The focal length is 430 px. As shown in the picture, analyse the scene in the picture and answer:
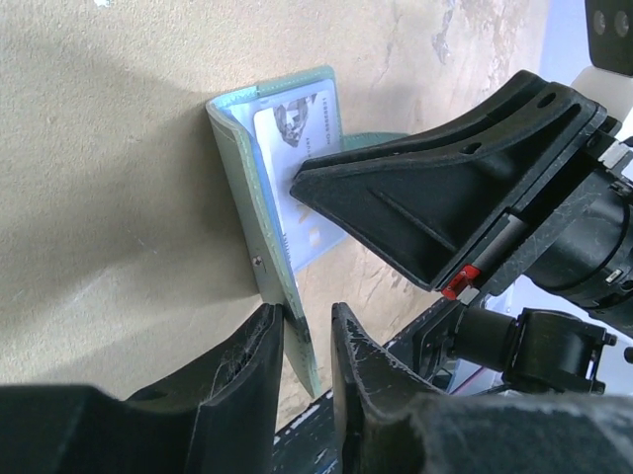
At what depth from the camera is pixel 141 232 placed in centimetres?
16.6

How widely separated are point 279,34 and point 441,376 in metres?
0.41

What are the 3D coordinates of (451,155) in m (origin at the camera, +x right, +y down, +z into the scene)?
(0.055, -0.033, 0.173)

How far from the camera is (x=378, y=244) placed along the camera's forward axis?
20.1 centimetres

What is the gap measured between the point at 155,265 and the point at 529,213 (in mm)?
157

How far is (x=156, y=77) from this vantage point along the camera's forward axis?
0.16 m

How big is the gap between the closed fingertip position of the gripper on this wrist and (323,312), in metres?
0.14

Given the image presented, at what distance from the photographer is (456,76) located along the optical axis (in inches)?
14.60

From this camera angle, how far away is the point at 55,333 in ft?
0.48

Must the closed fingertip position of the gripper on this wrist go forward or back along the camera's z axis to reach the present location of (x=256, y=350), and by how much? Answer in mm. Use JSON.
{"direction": "back", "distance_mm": 52}

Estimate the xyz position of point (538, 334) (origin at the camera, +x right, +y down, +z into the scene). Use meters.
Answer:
(0.217, 0.095, 0.405)

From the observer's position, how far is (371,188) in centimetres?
19.1

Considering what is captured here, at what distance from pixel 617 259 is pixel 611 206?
2.3 centimetres

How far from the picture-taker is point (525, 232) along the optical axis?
7.01 inches

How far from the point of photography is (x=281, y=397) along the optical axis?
263 millimetres

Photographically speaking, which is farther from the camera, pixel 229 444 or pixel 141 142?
pixel 141 142

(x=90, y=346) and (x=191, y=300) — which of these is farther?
(x=191, y=300)

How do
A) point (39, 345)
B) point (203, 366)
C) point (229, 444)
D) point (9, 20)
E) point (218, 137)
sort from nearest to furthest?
point (229, 444) < point (203, 366) < point (9, 20) < point (39, 345) < point (218, 137)

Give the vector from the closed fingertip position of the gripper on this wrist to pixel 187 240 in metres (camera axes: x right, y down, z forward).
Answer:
(-0.052, -0.025, 0.035)

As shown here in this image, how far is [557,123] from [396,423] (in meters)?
0.16

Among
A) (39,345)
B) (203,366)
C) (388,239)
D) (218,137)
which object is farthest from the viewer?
(388,239)

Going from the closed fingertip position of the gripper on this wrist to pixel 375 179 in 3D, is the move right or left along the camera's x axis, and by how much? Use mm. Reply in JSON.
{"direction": "right", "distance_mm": 30}

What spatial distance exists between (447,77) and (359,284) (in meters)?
0.19

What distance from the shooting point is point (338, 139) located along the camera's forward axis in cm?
23.3

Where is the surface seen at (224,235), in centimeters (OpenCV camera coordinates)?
(-4.3, -0.1, 19.9)

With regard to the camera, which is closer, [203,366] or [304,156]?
[203,366]

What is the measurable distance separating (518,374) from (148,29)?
41.2cm
